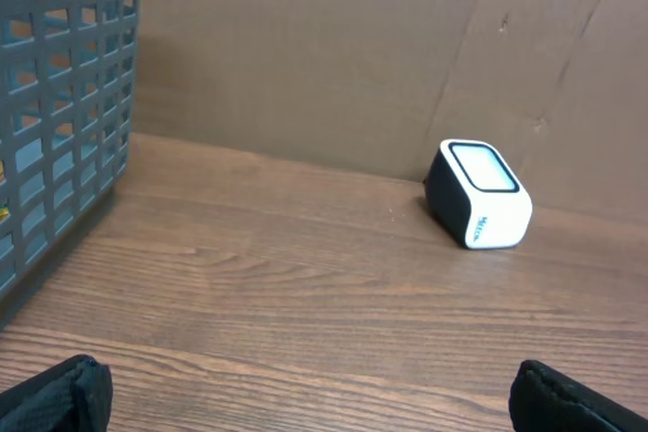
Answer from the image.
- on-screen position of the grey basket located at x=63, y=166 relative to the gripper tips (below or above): above
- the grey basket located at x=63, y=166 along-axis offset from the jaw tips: 9 inches
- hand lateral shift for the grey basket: left by 7 inches
